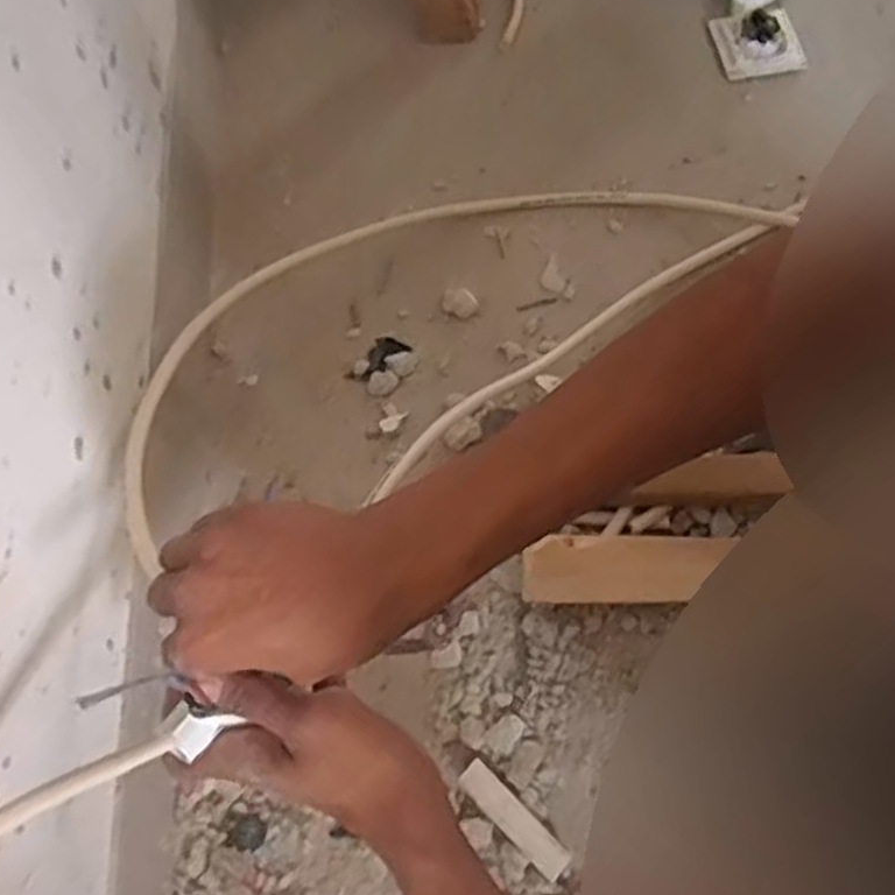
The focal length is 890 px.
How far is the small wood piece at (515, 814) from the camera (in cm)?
59.1
